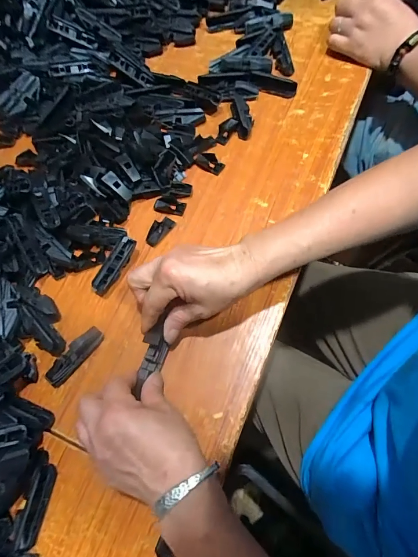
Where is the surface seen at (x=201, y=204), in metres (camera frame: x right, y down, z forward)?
(-0.010, -0.095, 0.438)

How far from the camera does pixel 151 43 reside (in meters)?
0.55

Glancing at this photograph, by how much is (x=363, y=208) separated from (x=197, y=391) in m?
0.24

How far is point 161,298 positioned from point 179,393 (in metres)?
0.11

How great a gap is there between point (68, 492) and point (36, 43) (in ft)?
2.08

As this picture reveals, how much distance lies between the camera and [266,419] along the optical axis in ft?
1.42

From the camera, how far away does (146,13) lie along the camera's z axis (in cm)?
56.2

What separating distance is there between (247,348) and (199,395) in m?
0.07

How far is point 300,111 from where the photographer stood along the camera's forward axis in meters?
0.47

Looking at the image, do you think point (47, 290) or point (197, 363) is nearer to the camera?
point (197, 363)

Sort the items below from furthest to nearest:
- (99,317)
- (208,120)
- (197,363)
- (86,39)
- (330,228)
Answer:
(86,39) > (208,120) > (99,317) > (197,363) > (330,228)

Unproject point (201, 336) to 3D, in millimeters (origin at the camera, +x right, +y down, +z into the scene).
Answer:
(-8, 64, 367)

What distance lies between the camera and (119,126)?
1.550 ft

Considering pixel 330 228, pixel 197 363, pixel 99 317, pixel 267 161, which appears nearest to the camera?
pixel 330 228

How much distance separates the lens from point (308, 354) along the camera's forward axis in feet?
1.63

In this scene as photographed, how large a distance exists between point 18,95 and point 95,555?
59.9 cm

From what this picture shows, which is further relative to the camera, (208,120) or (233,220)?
(208,120)

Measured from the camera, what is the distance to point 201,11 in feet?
1.88

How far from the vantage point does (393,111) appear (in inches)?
23.17

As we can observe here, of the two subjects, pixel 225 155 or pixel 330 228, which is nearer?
pixel 330 228

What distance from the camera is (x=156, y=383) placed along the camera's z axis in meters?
0.34

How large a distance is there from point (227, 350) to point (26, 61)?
536mm

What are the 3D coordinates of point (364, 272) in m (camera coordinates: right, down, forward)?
(0.246, -0.008, 0.521)
